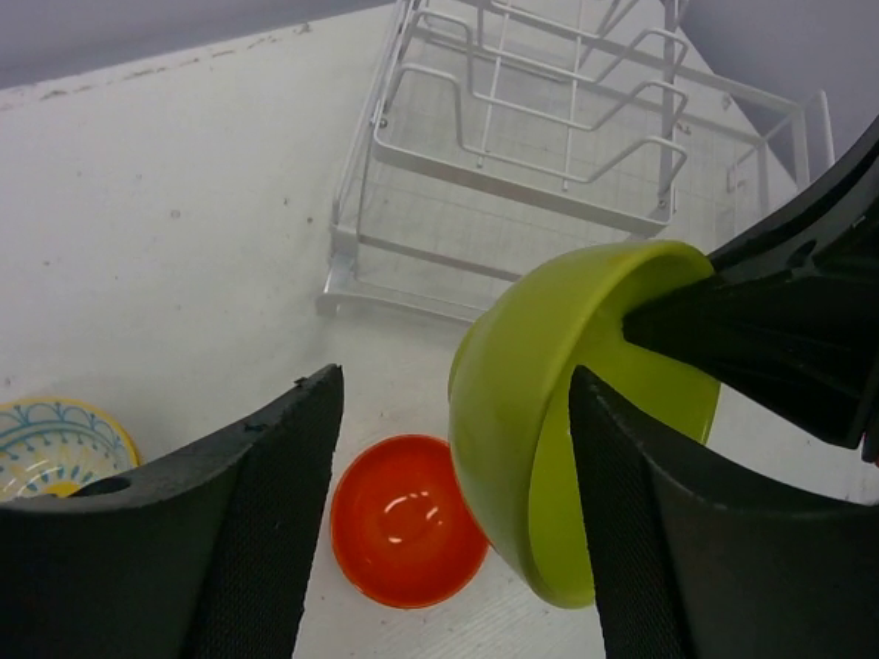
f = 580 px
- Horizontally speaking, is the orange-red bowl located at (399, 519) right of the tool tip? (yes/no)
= no
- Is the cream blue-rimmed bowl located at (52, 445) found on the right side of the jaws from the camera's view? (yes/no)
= no
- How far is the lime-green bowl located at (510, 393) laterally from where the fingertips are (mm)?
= right: 15
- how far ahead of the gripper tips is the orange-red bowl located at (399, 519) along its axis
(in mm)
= 85
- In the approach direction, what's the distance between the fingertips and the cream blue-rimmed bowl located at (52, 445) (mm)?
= 104
